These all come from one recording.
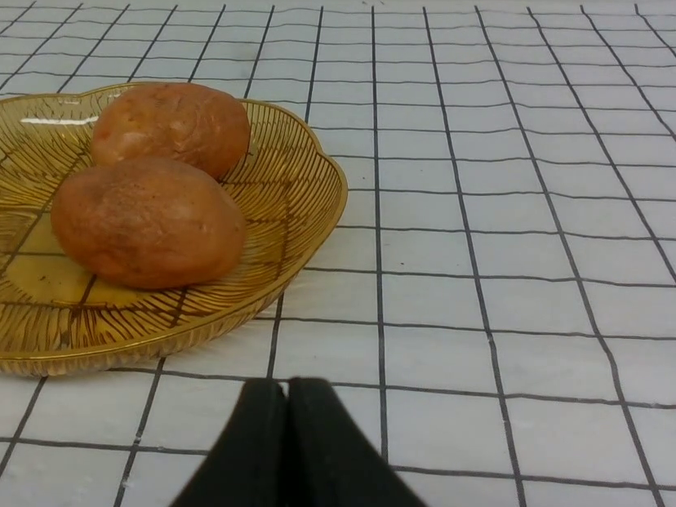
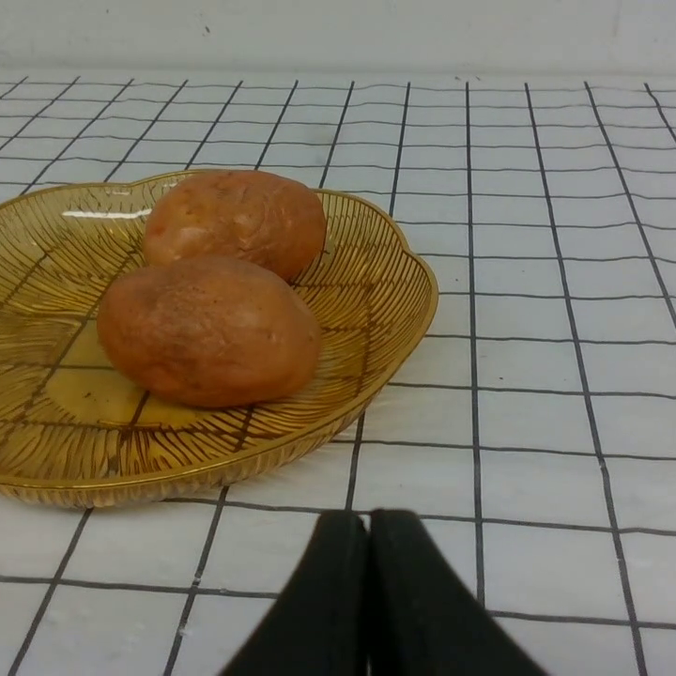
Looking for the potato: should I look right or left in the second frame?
left
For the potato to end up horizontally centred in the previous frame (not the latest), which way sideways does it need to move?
right
